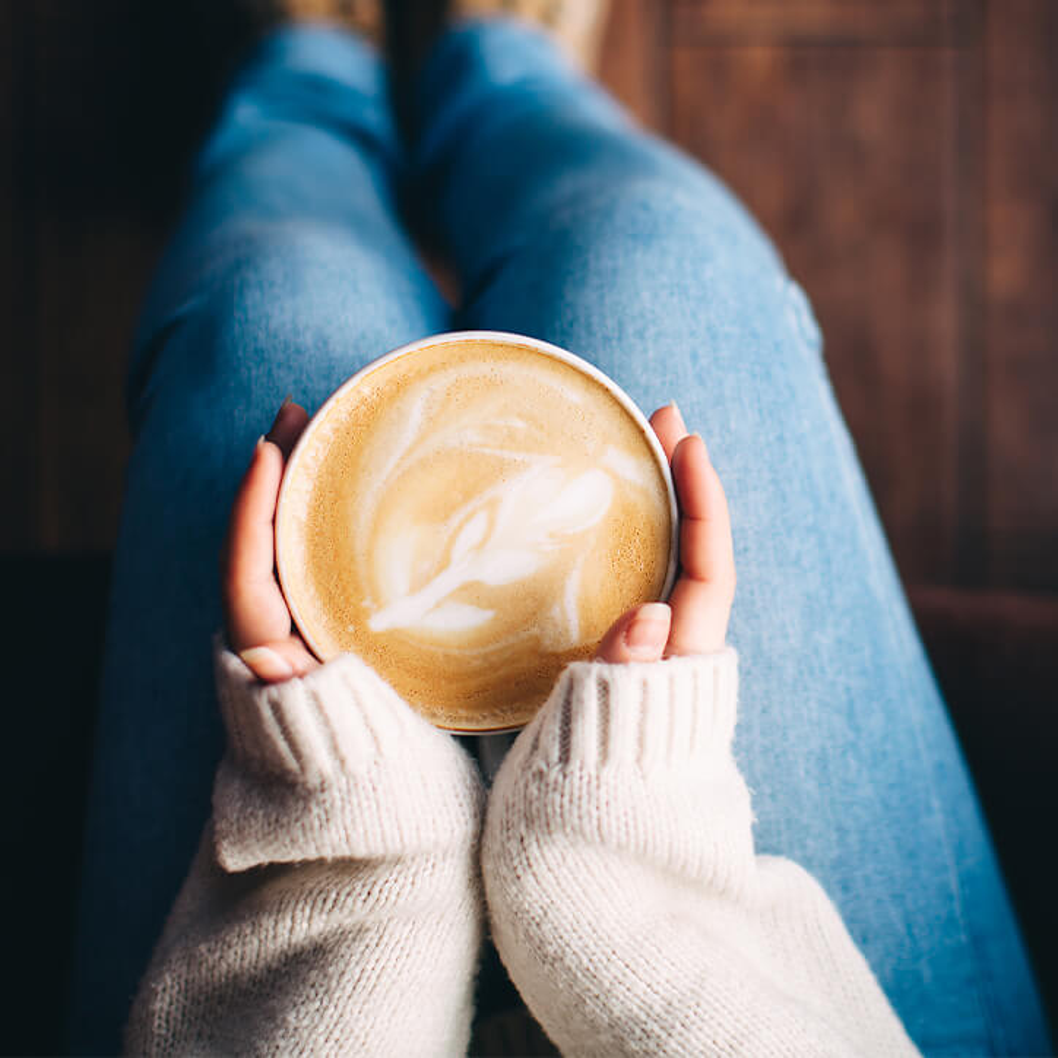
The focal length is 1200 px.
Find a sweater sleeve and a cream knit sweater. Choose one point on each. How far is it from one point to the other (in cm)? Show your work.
Sweater sleeve: at (664, 883), depth ~ 32.5 cm
Cream knit sweater: at (553, 859), depth ~ 31.4 cm
Offset in the image plane ~ 3.2 cm
Depth offset = 32.5 - 31.4 = 1.1 cm
Distance = sqrt(offset in the image plane**2 + depth offset**2) = sqrt(3.2**2 + 1.1**2) = 3.4 cm
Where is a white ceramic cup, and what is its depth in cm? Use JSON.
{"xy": [462, 339], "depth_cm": 33.3}
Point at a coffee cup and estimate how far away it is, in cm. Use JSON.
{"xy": [474, 520], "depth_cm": 34.0}
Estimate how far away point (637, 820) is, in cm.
31.6
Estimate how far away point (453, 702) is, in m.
0.337
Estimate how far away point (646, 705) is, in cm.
31.6
